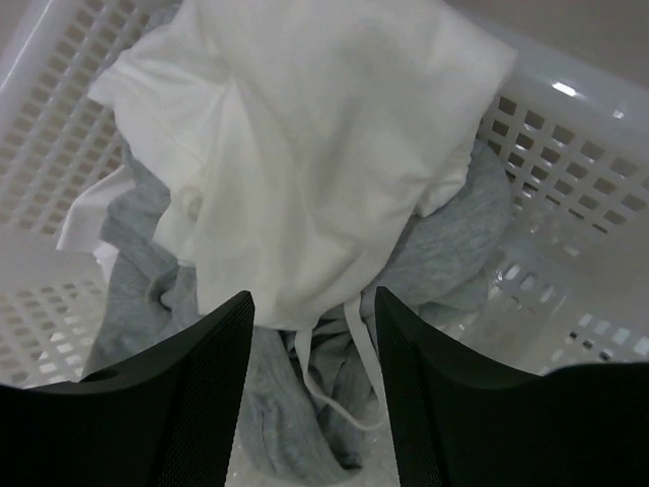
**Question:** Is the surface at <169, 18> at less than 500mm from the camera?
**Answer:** Yep.

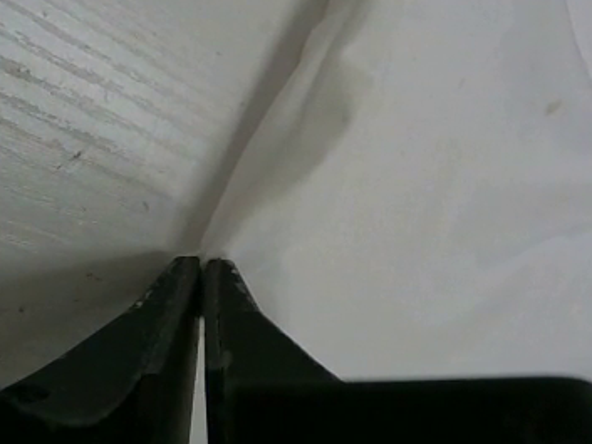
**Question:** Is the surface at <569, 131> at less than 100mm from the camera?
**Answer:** Nope.

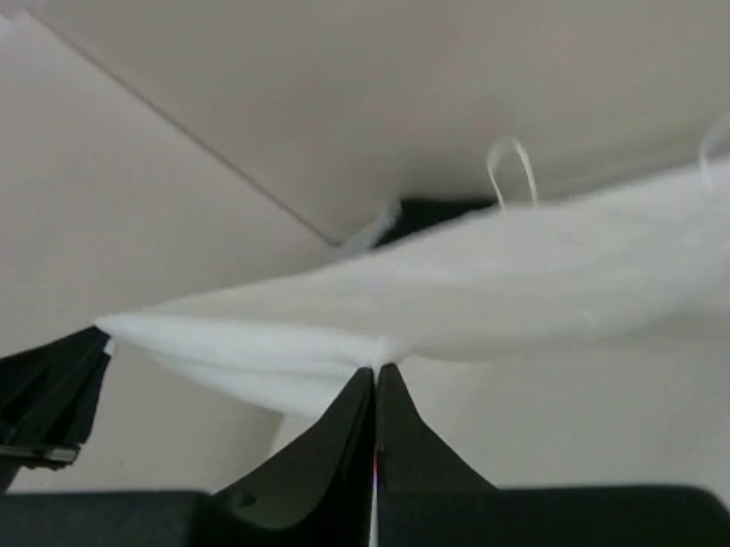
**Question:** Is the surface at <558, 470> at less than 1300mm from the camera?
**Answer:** Yep.

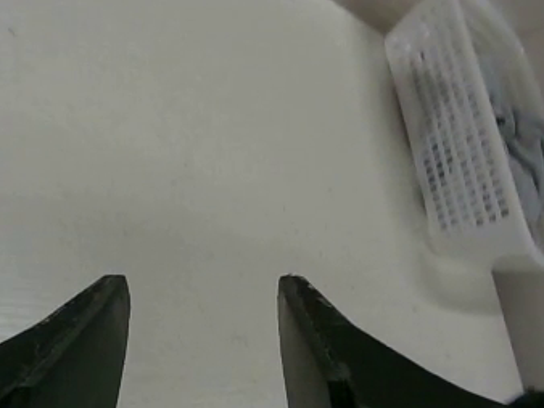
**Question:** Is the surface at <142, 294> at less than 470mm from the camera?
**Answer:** Yep.

